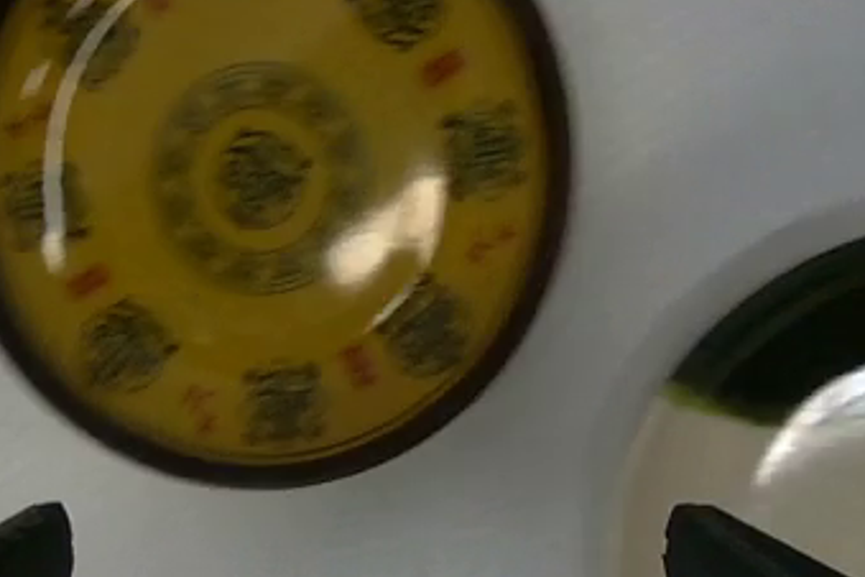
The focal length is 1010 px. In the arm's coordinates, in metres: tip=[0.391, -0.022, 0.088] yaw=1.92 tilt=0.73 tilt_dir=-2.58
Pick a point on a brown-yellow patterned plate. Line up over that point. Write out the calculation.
Brown-yellow patterned plate: pixel (256, 146)
Where the gripper would land: (440, 425)
Offset right in the picture ~ -0.045 m
Offset up in the picture ~ 0.067 m
Picture right, in the arm's axes = (cos(yaw), sin(yaw)) = (cos(1.92), sin(1.92)) = (-0.342, 0.940)
Picture up, in the arm's axes = (-sin(yaw), cos(yaw)) = (-0.940, -0.342)
Move = offset right * picture right + offset up * picture up = -0.045 * (-0.342, 0.940) + 0.067 * (-0.940, -0.342) = (-0.048, -0.065) m
Goal = tip + move = (0.391, -0.022) + (-0.048, -0.065) = (0.343, -0.087) m
Distance to move = sqrt((-0.048)**2 + (-0.065)**2) = 0.081 m
Lined up before the move (within 0.02 m)? 0.081 >= 0.02, so no
